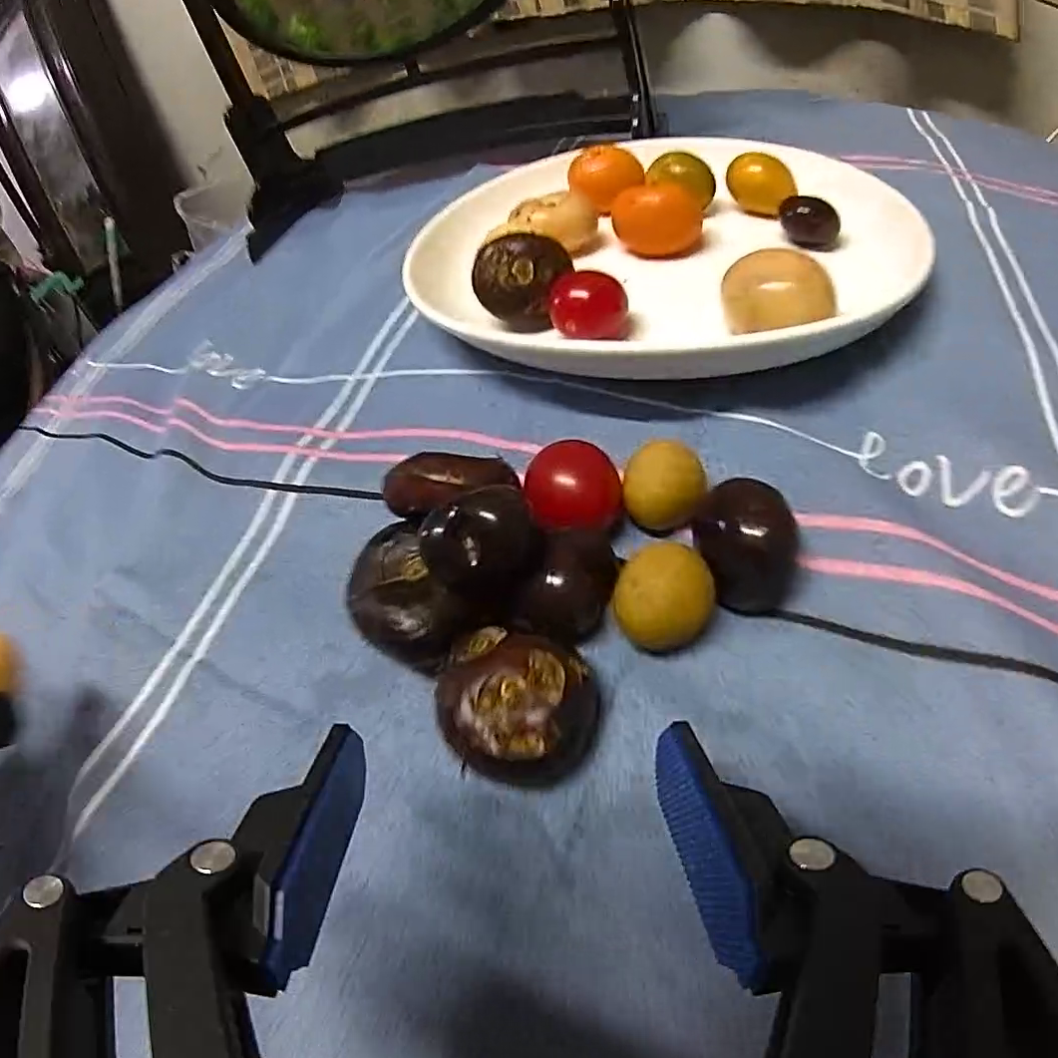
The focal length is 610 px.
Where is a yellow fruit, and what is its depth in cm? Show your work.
Pixel: (662, 601)
Edge pixels: (616, 620), (710, 573)
Span in the image = sqrt((710 - 616)^2 + (620 - 573)^2) = 105 px
Real span: about 2.7 cm
Depth = focal length * real span / span in the image = 610 * 2.7 / 105 = 15.7 cm
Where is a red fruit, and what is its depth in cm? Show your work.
Pixel: (573, 485)
Edge pixels: (524, 485), (620, 485)
Span in the image = 620 - 524 = 96 px
Real span: about 2.9 cm
Depth = focal length * real span / span in the image = 610 * 2.9 / 96 = 18.4 cm
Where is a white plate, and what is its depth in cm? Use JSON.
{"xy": [889, 228], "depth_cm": 21.6}
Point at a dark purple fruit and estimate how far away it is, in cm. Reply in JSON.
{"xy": [746, 529], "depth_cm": 14.9}
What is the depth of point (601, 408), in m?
0.225
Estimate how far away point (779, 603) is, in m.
0.159
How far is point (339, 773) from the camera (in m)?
0.103
